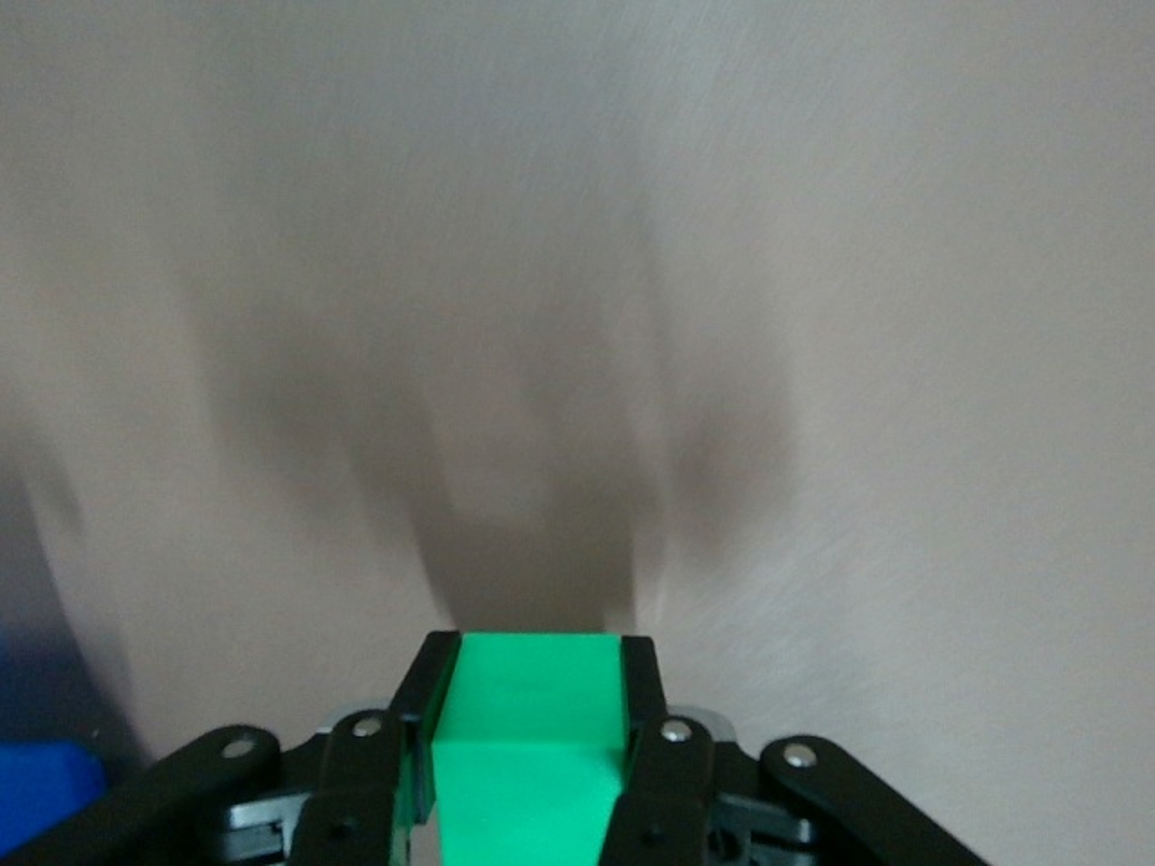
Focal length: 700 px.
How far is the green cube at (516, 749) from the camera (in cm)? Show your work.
Actual size: about 3.4 cm
Opposite edges: (426, 749), (627, 749)
Apparent size = 627 - 426 = 201 px
Distance = focal length * actual size / apparent size = 700 * 3.4 / 201 = 11.8 cm
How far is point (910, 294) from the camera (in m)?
0.161
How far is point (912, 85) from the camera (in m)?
0.154
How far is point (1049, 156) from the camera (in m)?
0.153
